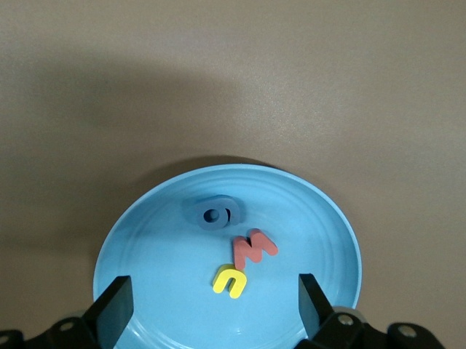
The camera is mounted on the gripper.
To end up at the yellow letter, should the light blue plate at (157, 245) be nudged left or right? -> right
Would a 8.7 cm forward shift leave the gripper's fingertips beyond the light blue plate at (157, 245)? -> yes
